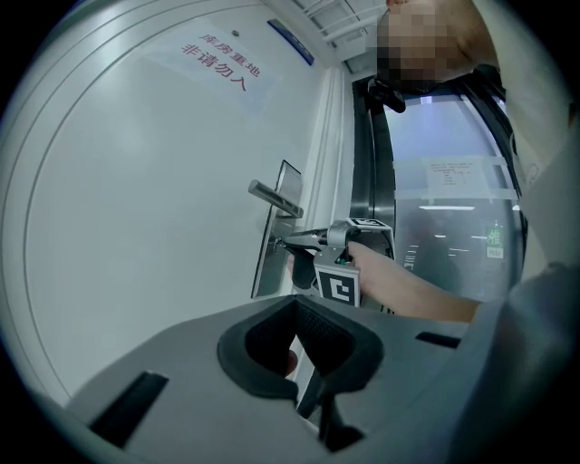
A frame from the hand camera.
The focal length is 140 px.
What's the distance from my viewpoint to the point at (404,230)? approximately 0.521 m
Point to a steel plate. (273,258)
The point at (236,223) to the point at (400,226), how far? approximately 0.671 m
